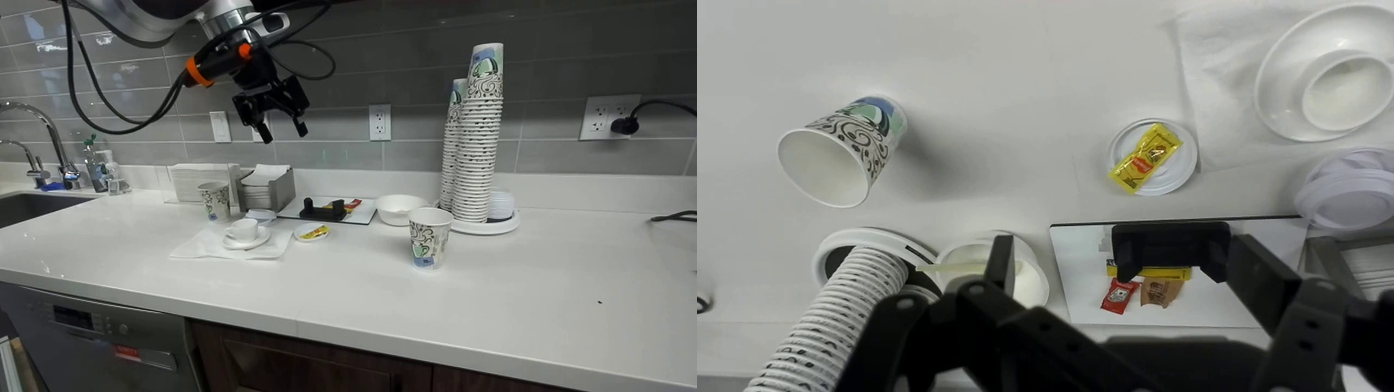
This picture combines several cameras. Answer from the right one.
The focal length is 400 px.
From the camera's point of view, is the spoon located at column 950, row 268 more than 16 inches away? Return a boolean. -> true
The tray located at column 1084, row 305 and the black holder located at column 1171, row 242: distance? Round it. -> 7 inches
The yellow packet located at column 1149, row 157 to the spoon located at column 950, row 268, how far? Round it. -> Around 12 inches.
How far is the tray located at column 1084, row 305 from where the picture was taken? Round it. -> Close to 24 inches.
